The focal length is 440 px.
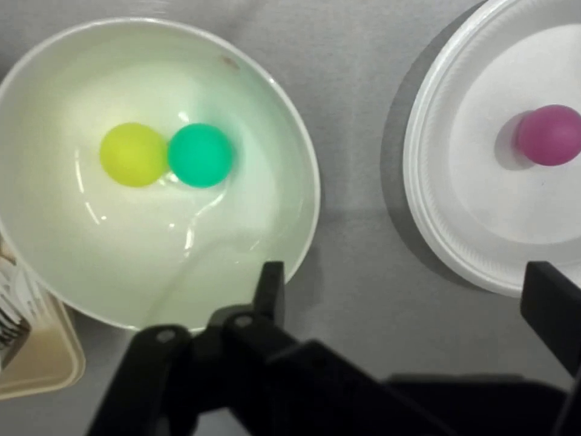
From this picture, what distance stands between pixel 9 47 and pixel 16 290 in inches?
6.44

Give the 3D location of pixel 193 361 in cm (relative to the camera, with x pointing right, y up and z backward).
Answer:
(-2.4, -3.5, -11.1)

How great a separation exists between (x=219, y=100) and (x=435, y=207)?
16.0 cm

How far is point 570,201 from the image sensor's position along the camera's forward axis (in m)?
0.316

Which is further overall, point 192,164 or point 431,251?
point 431,251

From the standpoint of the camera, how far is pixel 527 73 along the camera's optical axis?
286 mm

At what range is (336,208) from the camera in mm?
320

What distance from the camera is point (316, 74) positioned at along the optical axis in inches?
11.41

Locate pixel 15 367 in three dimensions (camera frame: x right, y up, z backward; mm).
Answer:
(-199, -109, -334)

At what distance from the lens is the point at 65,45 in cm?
24.4

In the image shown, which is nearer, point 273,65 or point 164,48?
point 164,48

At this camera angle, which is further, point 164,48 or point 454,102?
point 454,102

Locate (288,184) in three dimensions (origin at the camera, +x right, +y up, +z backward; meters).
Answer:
(-0.001, 0.020, -0.271)

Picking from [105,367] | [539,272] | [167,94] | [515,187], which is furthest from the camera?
[105,367]

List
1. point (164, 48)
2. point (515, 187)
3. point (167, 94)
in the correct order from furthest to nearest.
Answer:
point (515, 187)
point (167, 94)
point (164, 48)

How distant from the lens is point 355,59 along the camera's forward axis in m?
0.286

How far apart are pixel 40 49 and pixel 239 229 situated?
0.146m

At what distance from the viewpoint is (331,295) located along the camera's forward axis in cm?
34.3

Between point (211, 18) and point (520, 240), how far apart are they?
0.877 ft

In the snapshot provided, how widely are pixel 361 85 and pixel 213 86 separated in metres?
0.095

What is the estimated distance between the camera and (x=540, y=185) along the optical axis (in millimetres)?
312

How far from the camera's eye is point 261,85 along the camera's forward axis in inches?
9.12

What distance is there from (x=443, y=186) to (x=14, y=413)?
0.388 metres
